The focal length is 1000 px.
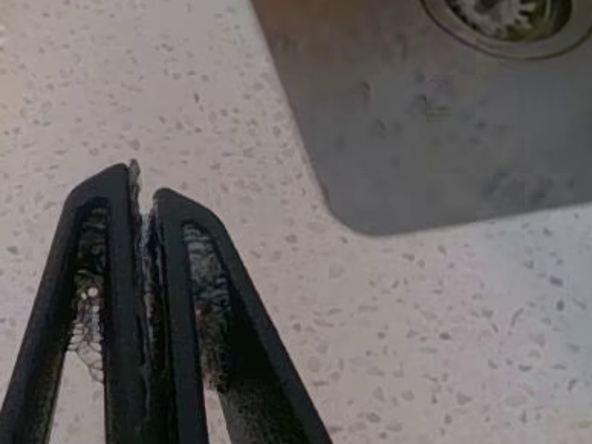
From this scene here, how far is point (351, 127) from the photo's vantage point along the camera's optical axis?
0.63 metres

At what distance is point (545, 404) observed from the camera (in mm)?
312

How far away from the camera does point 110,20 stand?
371mm

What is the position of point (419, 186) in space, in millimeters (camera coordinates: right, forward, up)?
(68, 616, 21)

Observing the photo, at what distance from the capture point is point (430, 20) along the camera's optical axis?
693mm

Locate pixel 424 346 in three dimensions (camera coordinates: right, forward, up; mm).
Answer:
(37, 316, -38)

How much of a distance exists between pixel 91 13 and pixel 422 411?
18.7 cm

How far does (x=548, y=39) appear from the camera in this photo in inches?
27.44

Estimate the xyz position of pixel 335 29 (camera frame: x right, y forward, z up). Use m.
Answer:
(0.023, 0.677, 0.125)

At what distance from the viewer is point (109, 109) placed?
0.35m

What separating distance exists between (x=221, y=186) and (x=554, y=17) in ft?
1.42

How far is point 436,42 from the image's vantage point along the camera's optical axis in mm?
683

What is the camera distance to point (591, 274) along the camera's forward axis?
0.34m

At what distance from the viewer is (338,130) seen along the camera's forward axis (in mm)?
632
